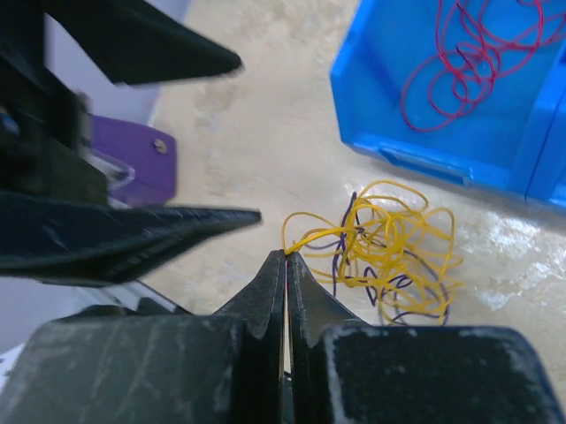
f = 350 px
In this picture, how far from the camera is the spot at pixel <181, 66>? The spot at pixel <181, 66> sits about 7.6 inches away.
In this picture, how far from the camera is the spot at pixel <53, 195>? The spot at pixel <53, 195> sits about 5.5 inches away.
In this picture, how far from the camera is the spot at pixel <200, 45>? The spot at pixel <200, 45> sits about 7.1 inches away.
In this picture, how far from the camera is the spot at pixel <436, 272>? The spot at pixel <436, 272> sits about 12.0 inches away.
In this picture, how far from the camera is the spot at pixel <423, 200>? The spot at pixel <423, 200> sits about 12.7 inches away.
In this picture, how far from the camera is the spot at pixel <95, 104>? The spot at pixel <95, 104> sits about 22.6 inches away.
